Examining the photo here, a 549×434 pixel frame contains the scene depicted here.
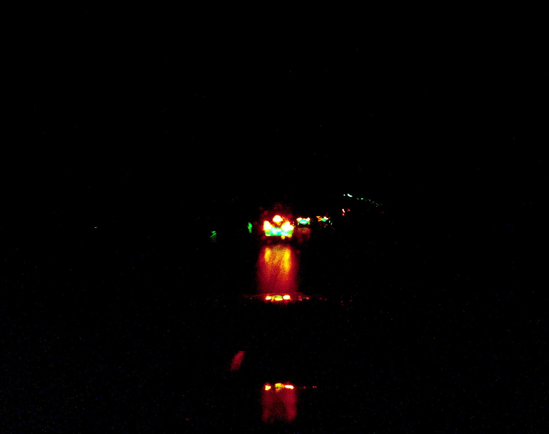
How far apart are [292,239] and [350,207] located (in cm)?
933

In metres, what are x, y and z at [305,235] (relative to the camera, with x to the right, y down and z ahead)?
(2.09, 1.47, 15.78)

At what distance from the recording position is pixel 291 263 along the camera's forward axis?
22.0 feet

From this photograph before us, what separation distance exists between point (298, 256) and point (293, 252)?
31.6 inches

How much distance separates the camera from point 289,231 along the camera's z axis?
39.7 ft

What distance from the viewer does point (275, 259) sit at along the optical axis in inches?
284

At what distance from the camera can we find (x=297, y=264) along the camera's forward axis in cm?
632

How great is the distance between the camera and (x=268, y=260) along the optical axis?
713 cm

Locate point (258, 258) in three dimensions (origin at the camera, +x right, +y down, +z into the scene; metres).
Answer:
(-0.71, 1.52, 7.49)

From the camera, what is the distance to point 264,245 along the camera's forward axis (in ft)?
38.1

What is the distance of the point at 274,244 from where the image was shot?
11.4m

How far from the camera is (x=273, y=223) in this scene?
11968 mm

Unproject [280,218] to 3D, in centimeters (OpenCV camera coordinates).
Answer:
(11, 18, 1228)

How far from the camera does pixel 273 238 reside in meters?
11.9
